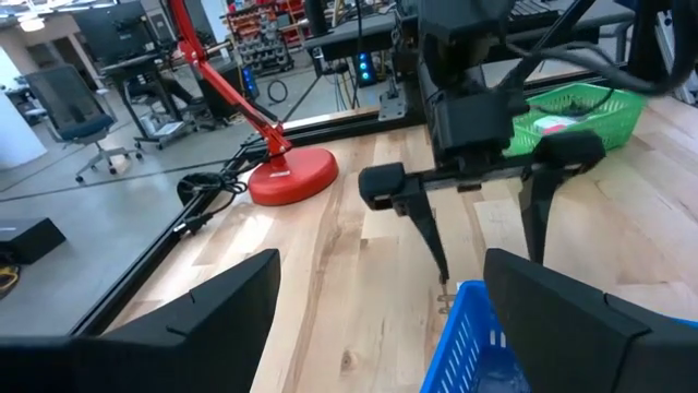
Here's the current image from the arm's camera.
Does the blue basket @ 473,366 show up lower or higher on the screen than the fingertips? lower
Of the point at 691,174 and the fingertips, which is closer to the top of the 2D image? the point at 691,174
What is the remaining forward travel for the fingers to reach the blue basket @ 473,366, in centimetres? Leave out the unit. 8.8
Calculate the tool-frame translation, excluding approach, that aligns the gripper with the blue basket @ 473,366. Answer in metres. right 0.072 / down 0.131
